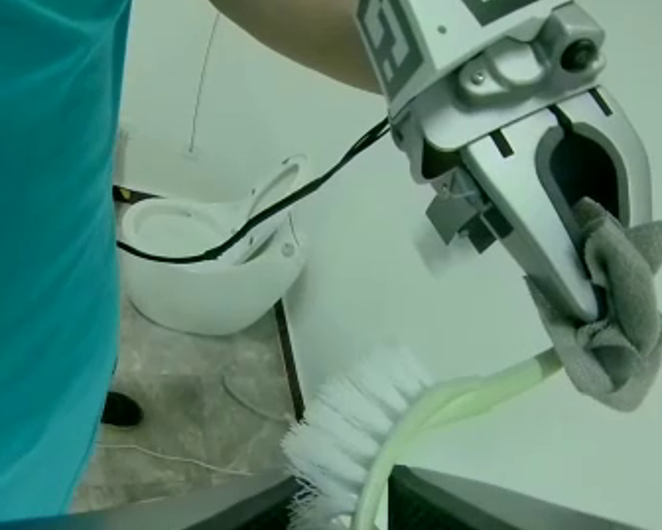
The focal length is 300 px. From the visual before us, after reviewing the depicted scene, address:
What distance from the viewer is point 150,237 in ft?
3.328

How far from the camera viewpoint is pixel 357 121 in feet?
4.277

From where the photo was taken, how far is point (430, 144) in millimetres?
135

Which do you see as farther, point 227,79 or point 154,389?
point 227,79

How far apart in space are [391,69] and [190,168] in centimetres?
165.5

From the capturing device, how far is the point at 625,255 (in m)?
0.084

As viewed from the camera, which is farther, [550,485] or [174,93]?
[174,93]

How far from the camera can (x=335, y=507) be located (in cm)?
8.0

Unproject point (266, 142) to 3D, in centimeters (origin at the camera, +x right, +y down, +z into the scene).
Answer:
(-33.4, -63.5, 153.6)

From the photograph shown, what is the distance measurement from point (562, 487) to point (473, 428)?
241 millimetres

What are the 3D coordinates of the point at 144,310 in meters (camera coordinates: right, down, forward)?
(-0.737, 0.153, 1.087)

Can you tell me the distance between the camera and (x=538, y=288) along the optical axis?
5.06 inches

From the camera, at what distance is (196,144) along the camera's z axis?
147.1 cm

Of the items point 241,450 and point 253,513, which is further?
point 241,450

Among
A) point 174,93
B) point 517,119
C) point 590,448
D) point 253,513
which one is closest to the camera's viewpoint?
point 253,513

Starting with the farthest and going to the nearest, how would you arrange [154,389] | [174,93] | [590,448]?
[174,93], [154,389], [590,448]

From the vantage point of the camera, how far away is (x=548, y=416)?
0.453m

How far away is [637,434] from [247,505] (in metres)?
0.651

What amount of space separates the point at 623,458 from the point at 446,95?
2.145 feet

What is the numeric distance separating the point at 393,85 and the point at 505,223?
83mm

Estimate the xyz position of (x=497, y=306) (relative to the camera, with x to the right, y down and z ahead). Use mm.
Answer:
(389, 87, 625)

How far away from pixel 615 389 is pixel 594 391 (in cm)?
1.0

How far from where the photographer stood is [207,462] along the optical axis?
91.9 centimetres
